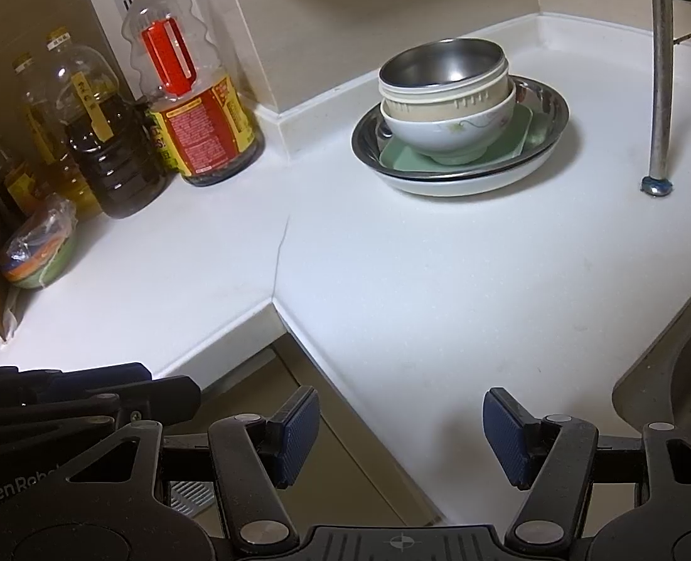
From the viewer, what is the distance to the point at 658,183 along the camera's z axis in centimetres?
34.6

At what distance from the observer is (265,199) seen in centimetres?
52.6

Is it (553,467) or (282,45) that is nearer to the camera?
(553,467)

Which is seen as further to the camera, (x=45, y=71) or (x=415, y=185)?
(x=45, y=71)

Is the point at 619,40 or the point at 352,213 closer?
the point at 352,213

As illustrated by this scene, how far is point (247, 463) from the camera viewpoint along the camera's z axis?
0.248 ft

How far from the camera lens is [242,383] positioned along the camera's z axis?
0.444m

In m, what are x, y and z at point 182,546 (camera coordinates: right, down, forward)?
(-0.023, 0.035, 0.054)

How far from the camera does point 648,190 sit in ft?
1.156

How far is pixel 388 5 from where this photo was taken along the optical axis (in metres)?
0.537

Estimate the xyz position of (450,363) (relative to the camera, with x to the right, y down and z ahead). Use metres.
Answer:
(0.068, 0.054, 0.299)

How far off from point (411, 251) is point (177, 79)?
1.149 ft

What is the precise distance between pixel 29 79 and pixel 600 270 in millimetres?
765

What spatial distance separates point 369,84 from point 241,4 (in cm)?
19.4

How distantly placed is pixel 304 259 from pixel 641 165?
0.334m

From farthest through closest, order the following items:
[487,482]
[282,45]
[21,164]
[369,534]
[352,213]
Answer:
[21,164] → [282,45] → [352,213] → [487,482] → [369,534]

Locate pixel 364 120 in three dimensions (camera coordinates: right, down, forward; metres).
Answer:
(0.019, -0.170, 0.488)

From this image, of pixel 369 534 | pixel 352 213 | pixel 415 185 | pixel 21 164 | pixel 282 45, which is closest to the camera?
pixel 369 534

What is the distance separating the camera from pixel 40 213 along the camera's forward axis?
57.8cm

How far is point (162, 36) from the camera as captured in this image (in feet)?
1.535

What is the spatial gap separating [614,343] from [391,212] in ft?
0.769

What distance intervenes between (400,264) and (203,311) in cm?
18.1

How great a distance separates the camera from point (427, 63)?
1.387ft
